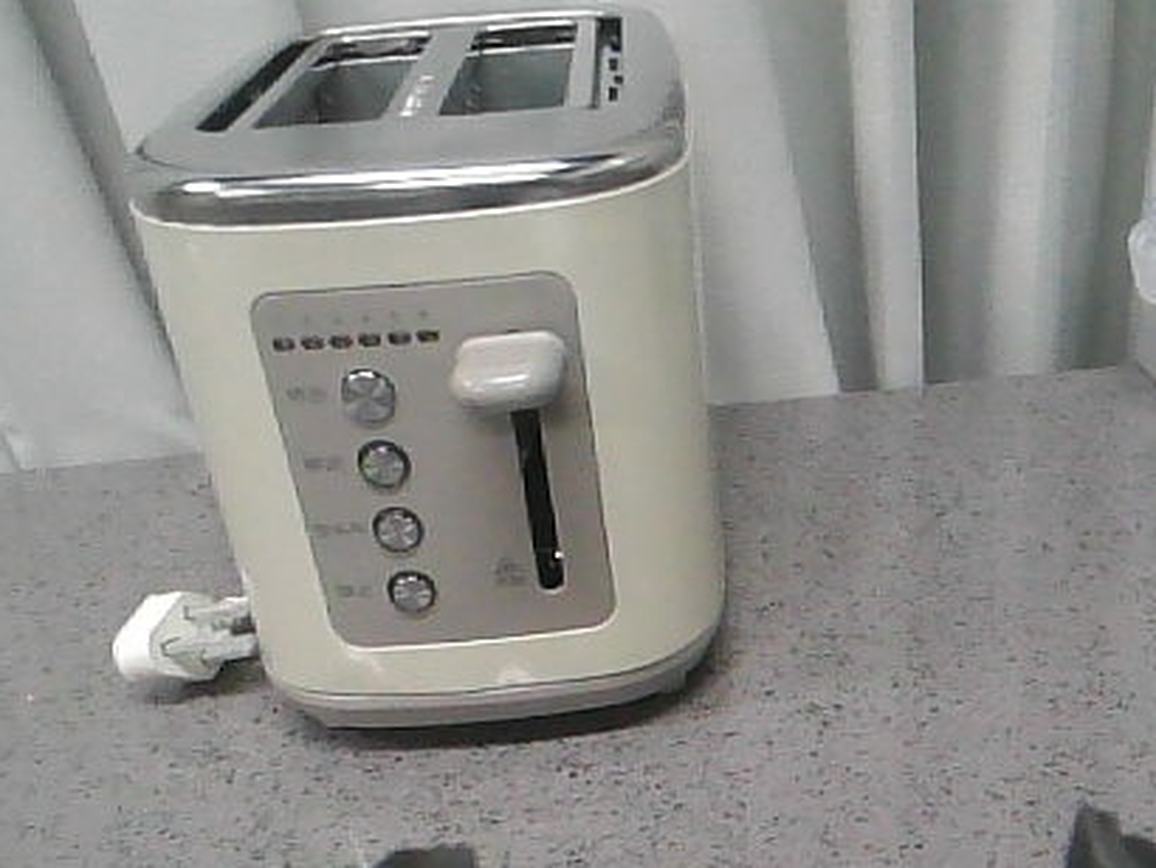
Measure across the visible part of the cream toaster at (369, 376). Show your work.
Physical size ≈ 13.9 cm
Opposite edges: (189, 392), (697, 349)
Size in the image = √((697 − 189)² + (392 − 349)²) = 510 px
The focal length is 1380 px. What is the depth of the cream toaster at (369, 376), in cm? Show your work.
Distance = focal length × physical size ÷ size in the image = 1380 × 13.9 ÷ 510 = 37.6 cm
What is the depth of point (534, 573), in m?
0.403
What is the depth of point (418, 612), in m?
0.407
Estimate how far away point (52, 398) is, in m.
0.625
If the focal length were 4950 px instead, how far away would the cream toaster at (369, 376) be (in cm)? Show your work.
Distance = focal length × physical size ÷ size in the image = 4950 × 13.9 ÷ 510 = 134.9 cm
